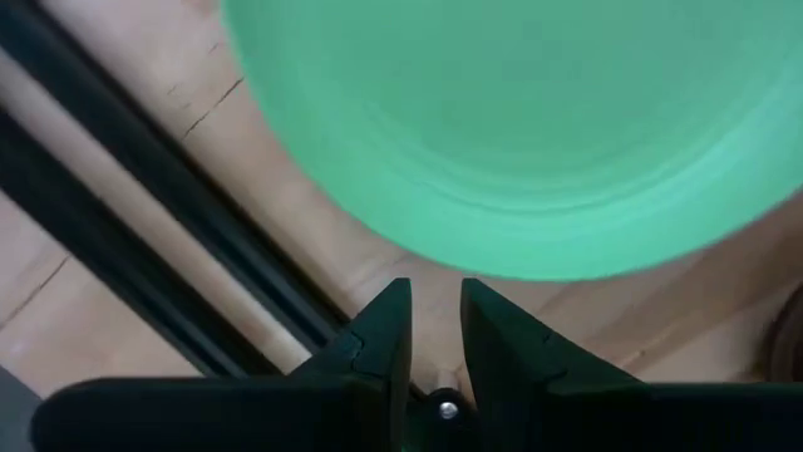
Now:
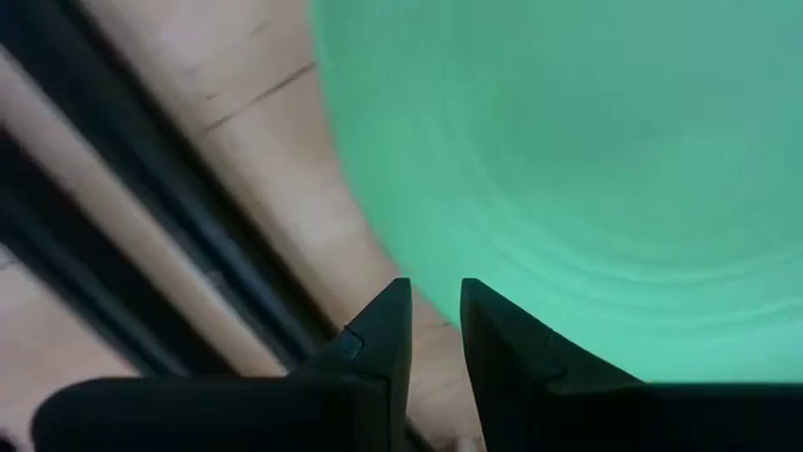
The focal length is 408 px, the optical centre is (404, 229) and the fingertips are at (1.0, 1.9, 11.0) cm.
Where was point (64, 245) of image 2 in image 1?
[103, 239]
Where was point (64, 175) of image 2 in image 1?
[95, 183]
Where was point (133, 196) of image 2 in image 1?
[148, 192]
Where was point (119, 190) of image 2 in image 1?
[137, 188]
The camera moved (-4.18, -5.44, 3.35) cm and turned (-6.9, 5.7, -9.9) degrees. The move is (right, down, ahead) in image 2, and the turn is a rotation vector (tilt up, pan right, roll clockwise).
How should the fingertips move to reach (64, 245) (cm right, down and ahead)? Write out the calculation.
In image 1: (103, 239)
Lens distortion: small
Corrected for the turn = (103, 239) rotated by (6.9, -5.7, 9.9) degrees = (38, 128)
Disparity in y = 128 - 245 = -117 px
Pixels from centre = 128 - 229 = -101 px
Depth = (focal length · move down - pixels from centre · move ahead) / disparity = (408 · (-5.44) - (-101) · 3.35) / (-117) = (-2219.52 - (-338.35)) / (-117) = -1881.17 / (-117) = 16.1 cm
Right of the camera ≈ -13.6 cm
Down from the camera ≈ 0.7 cm
From the fingertips = (right, down, depth) - fingertips = (-13.6, 0.7, 16.1) - (1.0, 1.9, 11.0) = (-14.6, -1.2, 5.1) cm
Between the fingers? no
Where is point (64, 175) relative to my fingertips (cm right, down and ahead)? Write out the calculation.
In image 1: (95, 183)
Lens distortion: small
Corrected for the turn = (95, 183) rotated by (6.9, -5.7, 9.9) degrees = (34, 63)
Disparity in y = 63 - 175 = -112 px
Pixels from centre = 63 - 229 = -166 px
Depth = (focal length · move down - pixels from centre · move ahead) / disparity = (408 · (-5.44) - (-166) · 3.35) / (-112) = (-2219.52 - (-556.1)) / (-112) = -1663.42 / (-112) = 14.9 cm
Right of the camera ≈ -12.6 cm
Down from the camera ≈ -2.0 cm
From the fingertips = (right, down, depth) - fingertips = (-12.6, -2.0, 14.9) - (1.0, 1.9, 11.0) = (-13.6, -3.9, 3.9) cm
Between the fingers? no
